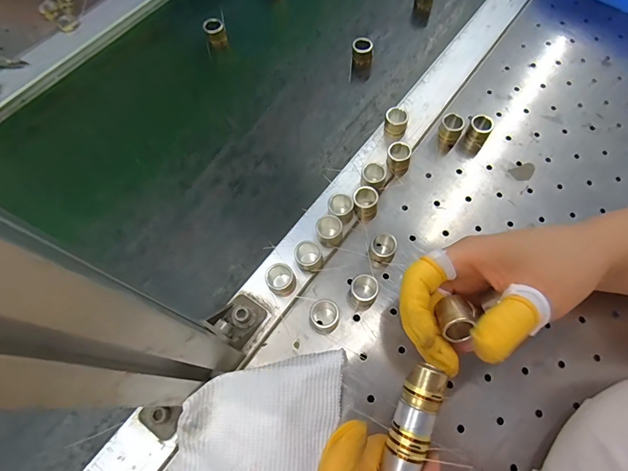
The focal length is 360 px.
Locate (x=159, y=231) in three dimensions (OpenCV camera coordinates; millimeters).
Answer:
(-129, -2, 321)

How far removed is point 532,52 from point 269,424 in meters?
0.43

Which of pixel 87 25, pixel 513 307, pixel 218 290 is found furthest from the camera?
pixel 87 25

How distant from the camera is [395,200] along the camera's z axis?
0.31 metres

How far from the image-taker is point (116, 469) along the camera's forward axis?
0.24 metres

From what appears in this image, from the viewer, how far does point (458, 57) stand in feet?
1.23

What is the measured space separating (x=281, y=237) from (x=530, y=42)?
34.3 cm

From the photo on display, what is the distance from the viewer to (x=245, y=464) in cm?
21.8

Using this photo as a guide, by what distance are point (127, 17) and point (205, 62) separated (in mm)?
120

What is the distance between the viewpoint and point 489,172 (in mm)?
316

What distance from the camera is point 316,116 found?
36.1cm

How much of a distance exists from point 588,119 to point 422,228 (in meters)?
0.21

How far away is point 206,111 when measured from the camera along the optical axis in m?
0.38

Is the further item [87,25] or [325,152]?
[87,25]

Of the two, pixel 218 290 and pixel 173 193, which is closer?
pixel 218 290

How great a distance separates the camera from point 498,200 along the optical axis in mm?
305

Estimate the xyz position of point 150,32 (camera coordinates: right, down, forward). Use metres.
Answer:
(-0.177, -0.223, 0.424)

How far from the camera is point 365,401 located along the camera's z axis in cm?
24.6

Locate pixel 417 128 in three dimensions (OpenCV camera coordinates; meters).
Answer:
(0.100, -0.101, 0.340)

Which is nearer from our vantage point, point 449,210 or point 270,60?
point 449,210

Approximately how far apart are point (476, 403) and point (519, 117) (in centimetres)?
26.6

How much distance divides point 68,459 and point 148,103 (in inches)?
12.24

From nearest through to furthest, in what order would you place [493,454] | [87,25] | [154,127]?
[493,454] → [154,127] → [87,25]
